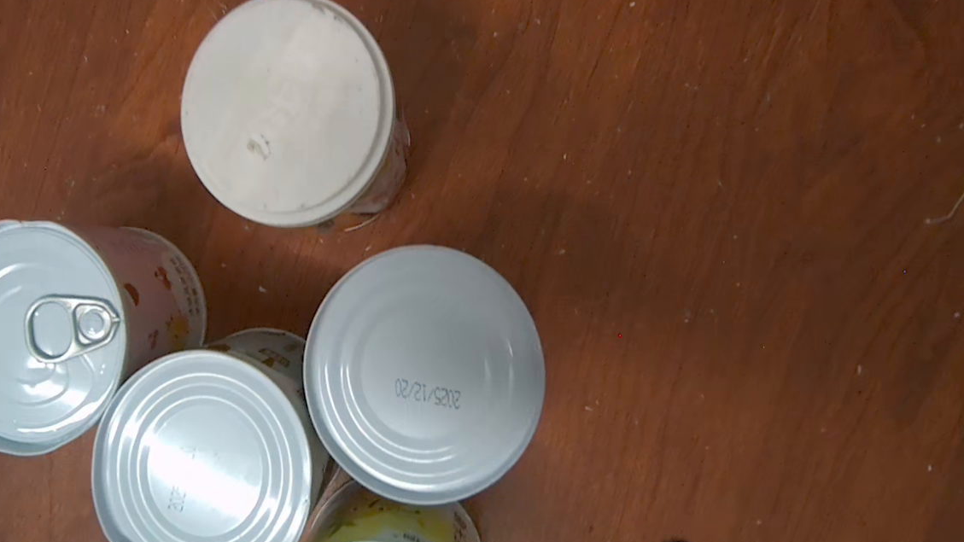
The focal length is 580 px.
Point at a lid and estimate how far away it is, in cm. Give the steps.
Location: (423, 344)
Edges: (306, 388), (543, 361)
Size in pixels = sqrt((543 - 306)^2 + (388 - 361)^2) = 239 px
Actual size: about 7.4 cm
Distance from the camera = focal length * actual size / size in pixels = 580 * 7.4 / 239 = 18.0 cm
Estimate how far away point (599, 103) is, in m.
0.235
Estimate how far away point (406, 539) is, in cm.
18.3
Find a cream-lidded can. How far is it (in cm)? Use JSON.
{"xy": [52, 305], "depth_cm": 19.4}
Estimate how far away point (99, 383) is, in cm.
19.1
